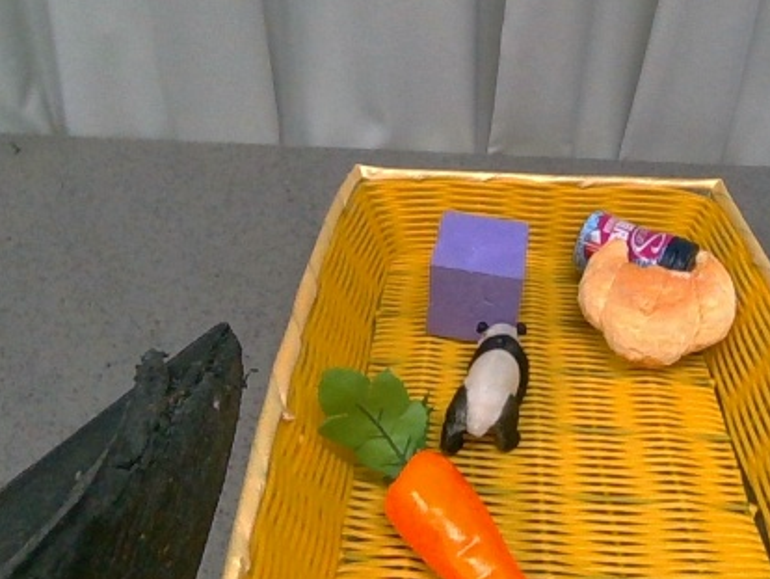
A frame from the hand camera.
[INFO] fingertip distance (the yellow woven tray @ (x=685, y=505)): 341 mm
